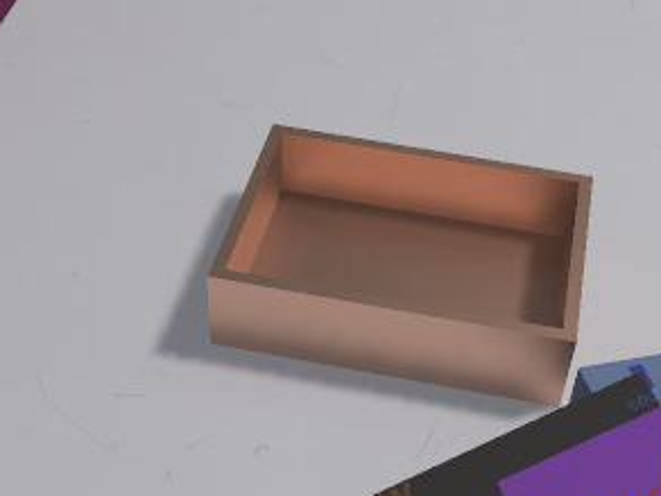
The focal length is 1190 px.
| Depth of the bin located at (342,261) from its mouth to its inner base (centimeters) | 3.1cm |
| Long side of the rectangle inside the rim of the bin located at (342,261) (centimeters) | 13.1cm |
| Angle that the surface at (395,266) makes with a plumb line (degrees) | 90° |
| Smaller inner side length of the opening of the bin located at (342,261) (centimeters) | 9.2cm |
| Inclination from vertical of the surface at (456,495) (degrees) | 65° |
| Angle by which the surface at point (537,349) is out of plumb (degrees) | 0° |
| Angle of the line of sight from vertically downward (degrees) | 49° |
